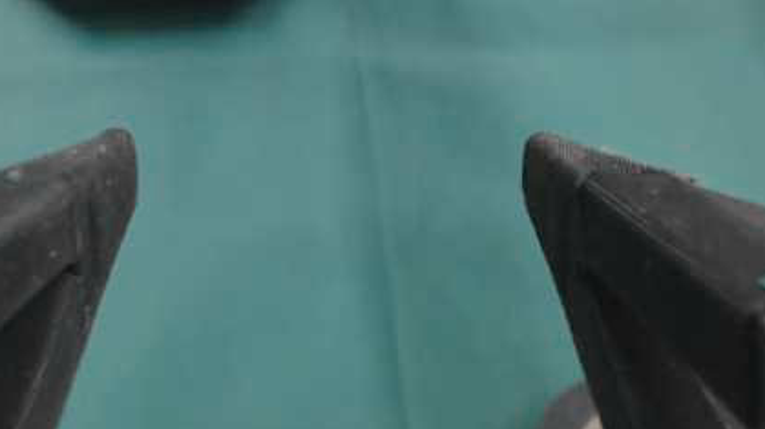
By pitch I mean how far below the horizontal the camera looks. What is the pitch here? about 50°
